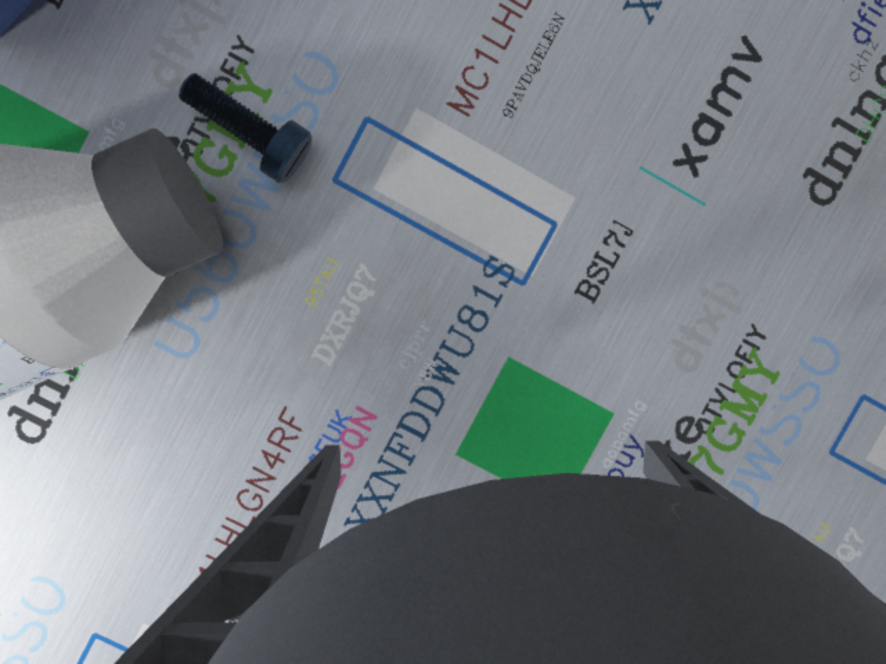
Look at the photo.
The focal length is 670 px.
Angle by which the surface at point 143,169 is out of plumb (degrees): 74
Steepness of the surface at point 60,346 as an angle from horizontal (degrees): 59
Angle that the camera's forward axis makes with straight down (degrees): 5
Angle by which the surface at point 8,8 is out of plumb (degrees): 0
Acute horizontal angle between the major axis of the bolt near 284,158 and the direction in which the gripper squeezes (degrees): 34
